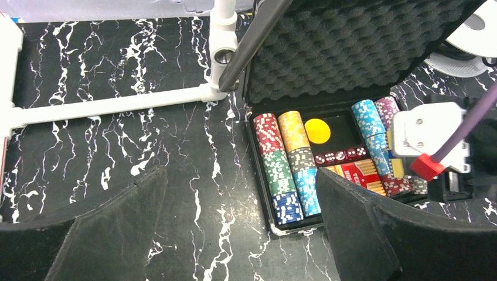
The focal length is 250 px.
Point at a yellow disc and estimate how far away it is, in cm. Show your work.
Pixel: (318, 130)
Edges: (314, 119), (322, 143)
Apparent span = √((322 - 314)² + (143 - 119)²) = 25 px
Physical span ≈ 4.8 cm
Depth = focal length · physical span / apparent span = 250 · 4.8 / 25 = 48.0 cm
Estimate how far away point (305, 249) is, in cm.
38.9
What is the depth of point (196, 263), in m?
0.369
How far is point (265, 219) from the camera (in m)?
0.401
